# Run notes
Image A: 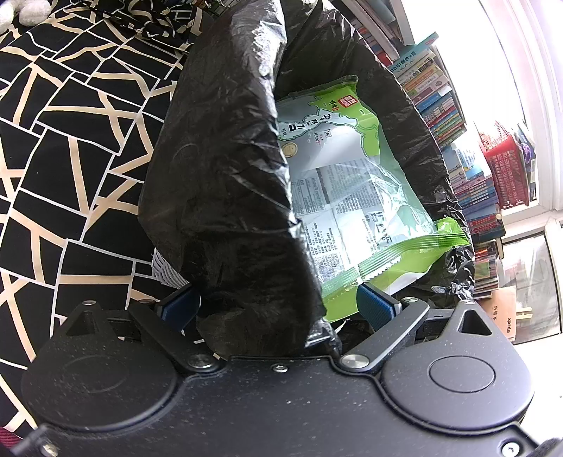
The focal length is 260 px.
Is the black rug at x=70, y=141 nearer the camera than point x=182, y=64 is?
yep
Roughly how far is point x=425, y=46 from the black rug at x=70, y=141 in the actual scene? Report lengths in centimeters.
49.7 cm
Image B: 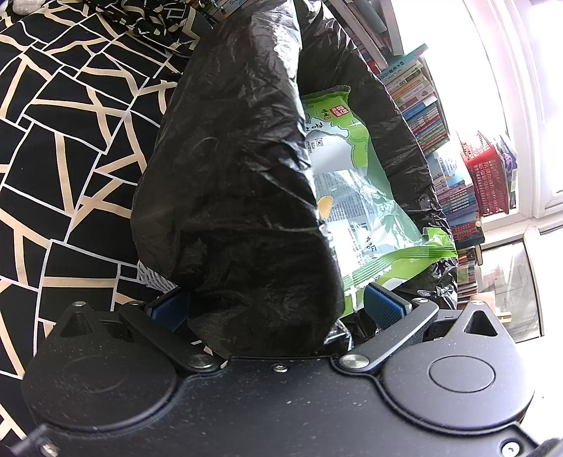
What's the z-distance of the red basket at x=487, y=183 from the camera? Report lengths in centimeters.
47.8 cm
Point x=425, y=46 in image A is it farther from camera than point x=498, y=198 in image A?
nope
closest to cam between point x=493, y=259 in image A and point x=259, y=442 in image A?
point x=259, y=442 in image A
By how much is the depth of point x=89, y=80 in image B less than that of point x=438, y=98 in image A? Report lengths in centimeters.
16.5 cm
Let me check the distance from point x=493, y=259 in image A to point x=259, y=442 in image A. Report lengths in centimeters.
72.2 cm
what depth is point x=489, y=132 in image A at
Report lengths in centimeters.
43.8 cm
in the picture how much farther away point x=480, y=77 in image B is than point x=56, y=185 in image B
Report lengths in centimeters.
23.7 cm
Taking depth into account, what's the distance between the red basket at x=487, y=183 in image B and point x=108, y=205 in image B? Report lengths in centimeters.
71.8 cm
